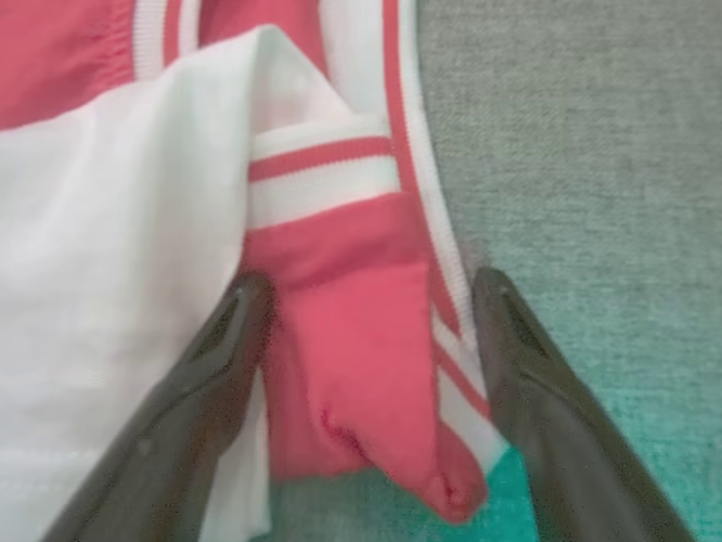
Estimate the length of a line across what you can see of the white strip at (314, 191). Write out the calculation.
Real size: about 2.7 cm
Edges: (249, 207), (396, 171)
Size in the image = sqrt((396 - 249)^2 + (207 - 171)^2) = 151 px
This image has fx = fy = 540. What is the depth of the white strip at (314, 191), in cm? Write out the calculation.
Depth = focal length * real size / size in the image = 540 * 2.7 / 151 = 9.7 cm
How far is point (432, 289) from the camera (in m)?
0.097
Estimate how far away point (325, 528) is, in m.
0.094
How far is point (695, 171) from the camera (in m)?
0.105
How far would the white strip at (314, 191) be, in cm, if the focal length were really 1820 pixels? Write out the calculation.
Depth = focal length * real size / size in the image = 1820 * 2.7 / 151 = 32.5 cm
